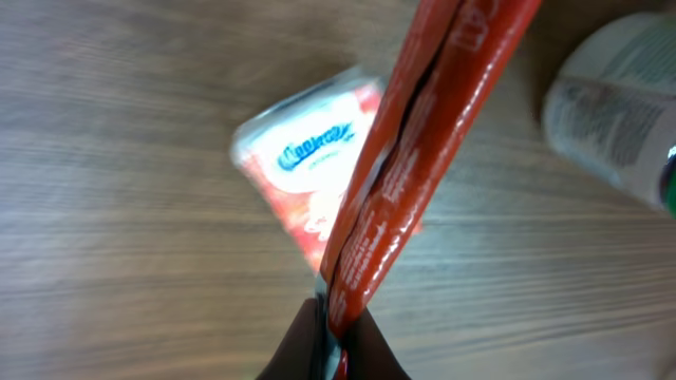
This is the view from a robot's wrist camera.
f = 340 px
[INFO] the spot at pixel (189, 128) camera range (inches): 5.1
[INFO] nearest pick (the spot at pixel (58, 130), the spot at pixel (202, 329)): spot at pixel (58, 130)
[INFO] the spot at pixel (585, 283) z distance from camera (inches): 10.3
[INFO] the spot at pixel (588, 322) z distance from camera (inches): 11.7
[INFO] sensor-to-spot at pixel (305, 265) distance (inches): 7.1
[INFO] range the spot at pixel (193, 296) to the spot at pixel (202, 329) (inches): 1.1
